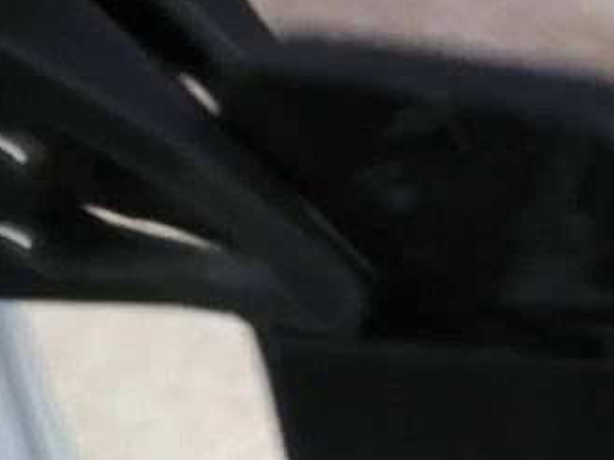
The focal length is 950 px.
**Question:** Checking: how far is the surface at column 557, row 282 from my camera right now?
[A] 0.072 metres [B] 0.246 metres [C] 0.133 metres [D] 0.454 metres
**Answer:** [C] 0.133 metres

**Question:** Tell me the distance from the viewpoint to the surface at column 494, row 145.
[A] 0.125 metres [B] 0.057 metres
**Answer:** [A] 0.125 metres

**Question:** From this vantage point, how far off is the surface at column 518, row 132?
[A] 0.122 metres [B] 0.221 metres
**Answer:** [A] 0.122 metres

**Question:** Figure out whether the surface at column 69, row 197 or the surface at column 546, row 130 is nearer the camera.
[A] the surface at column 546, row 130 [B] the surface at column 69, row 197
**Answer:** [A] the surface at column 546, row 130

